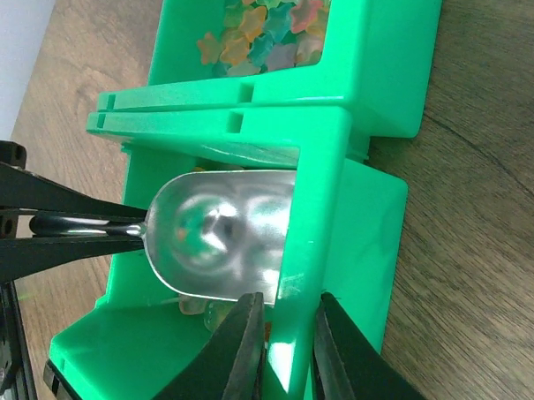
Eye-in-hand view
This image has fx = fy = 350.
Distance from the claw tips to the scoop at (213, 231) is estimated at 74 mm.
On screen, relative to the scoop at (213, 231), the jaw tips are lower.
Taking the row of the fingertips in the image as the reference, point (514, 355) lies below it.
